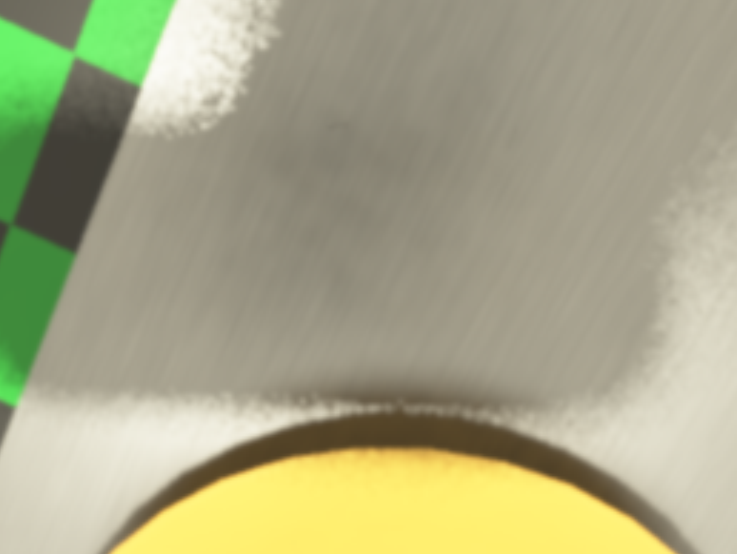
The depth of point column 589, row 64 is 223 millimetres.
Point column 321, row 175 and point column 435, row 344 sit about 56 millimetres from each other.
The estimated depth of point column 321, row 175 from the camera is 229 millimetres.
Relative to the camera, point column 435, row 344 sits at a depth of 239 millimetres.
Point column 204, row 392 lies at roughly 243 millimetres from the camera.
